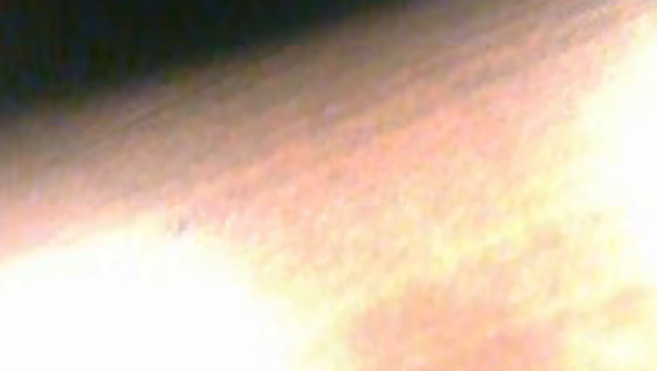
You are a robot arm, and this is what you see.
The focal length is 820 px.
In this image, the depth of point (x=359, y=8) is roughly 29.0 cm.
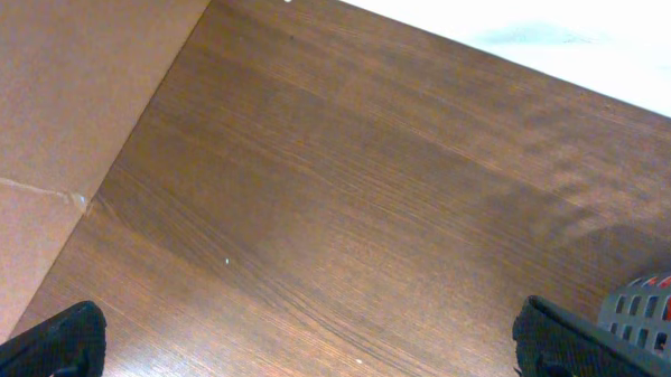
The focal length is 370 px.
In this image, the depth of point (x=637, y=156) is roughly 44.6 cm.
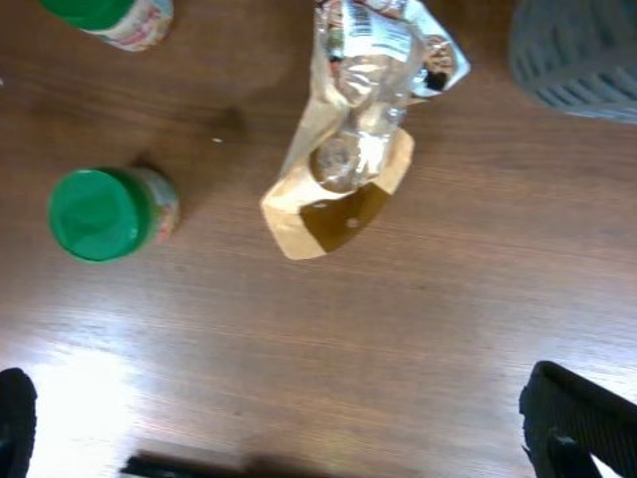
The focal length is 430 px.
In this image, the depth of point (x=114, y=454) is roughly 41.6 cm.
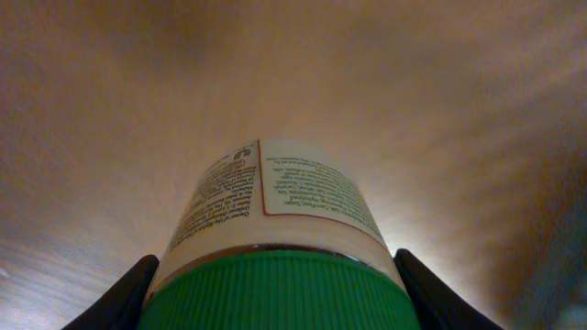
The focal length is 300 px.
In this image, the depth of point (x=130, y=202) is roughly 19.8 cm.
